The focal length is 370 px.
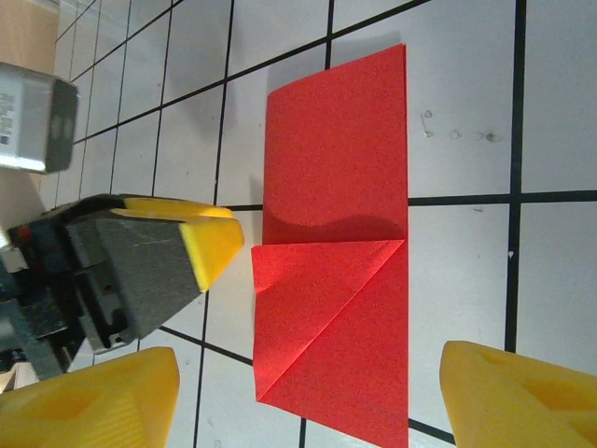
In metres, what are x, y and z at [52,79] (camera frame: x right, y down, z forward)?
(-0.100, -0.060, 0.148)

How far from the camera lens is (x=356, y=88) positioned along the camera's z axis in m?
0.200

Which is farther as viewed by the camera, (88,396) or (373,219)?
(373,219)

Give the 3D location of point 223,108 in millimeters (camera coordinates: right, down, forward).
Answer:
(-57, -91, 281)

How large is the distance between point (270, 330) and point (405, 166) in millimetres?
126

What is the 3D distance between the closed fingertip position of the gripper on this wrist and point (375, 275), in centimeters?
9.7

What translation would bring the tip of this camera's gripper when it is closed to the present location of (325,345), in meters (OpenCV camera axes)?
(0.012, 0.029, 0.105)

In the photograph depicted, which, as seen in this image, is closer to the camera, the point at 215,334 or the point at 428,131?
the point at 428,131

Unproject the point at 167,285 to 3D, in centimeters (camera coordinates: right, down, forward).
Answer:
(-5.9, 2.6, 16.7)

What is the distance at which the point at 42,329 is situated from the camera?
14.8cm

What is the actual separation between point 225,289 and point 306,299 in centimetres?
7.5

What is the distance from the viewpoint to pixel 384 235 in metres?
0.181

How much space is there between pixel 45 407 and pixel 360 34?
0.211 m

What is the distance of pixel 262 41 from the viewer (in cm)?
25.8

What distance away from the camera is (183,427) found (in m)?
0.277

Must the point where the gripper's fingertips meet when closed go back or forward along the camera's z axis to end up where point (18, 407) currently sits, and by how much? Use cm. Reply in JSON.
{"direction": "back", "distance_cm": 2.8}

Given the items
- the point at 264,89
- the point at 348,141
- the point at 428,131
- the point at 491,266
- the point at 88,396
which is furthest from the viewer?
the point at 264,89

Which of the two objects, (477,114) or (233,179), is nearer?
(477,114)

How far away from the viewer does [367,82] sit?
0.643 ft

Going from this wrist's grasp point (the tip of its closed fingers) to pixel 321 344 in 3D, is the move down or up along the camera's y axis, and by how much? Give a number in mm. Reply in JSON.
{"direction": "down", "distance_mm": 29}

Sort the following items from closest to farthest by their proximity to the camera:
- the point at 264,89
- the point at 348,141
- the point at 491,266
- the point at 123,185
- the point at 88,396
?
the point at 88,396, the point at 491,266, the point at 348,141, the point at 264,89, the point at 123,185

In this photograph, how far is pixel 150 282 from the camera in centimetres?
16.5

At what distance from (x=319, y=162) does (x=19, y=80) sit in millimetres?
142

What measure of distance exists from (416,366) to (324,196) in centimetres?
9.9

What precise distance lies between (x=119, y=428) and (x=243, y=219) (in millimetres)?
191

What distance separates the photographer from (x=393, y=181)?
0.593 feet

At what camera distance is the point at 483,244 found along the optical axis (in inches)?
5.95
